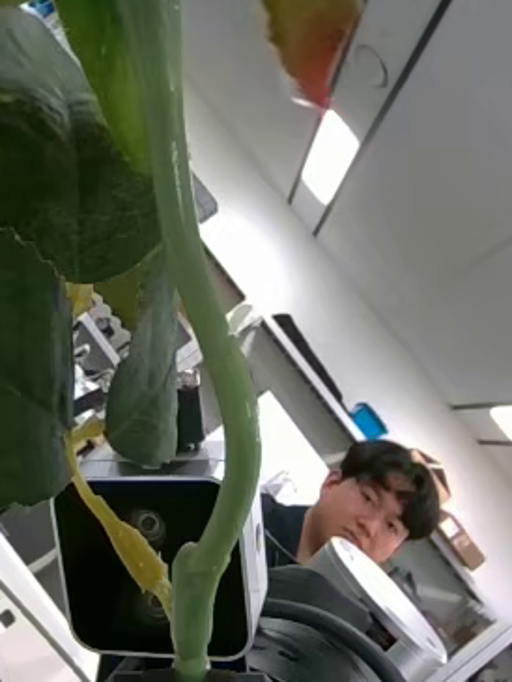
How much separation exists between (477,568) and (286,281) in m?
2.682

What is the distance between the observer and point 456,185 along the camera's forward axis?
4017mm

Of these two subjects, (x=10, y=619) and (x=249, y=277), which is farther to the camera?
(x=249, y=277)

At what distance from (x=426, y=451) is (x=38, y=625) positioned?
5644 mm

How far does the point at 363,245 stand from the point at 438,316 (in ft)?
2.563

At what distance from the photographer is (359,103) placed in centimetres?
429.7

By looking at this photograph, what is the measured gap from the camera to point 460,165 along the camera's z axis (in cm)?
385.0

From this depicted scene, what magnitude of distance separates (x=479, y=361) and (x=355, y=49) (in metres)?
2.368

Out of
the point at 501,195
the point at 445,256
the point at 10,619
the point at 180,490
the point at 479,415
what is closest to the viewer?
the point at 180,490

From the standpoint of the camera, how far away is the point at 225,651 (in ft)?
0.508

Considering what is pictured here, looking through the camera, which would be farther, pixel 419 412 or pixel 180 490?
pixel 419 412

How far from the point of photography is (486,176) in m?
3.728

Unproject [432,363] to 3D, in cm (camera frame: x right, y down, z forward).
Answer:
(140.4, 17.7, 601.4)

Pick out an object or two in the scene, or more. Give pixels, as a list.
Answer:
- stem (238, 454)

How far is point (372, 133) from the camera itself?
4385 mm

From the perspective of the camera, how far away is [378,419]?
587.8cm

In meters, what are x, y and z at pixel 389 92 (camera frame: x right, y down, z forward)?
(0.704, -1.323, 3.925)

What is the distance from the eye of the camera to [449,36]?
3.254 m
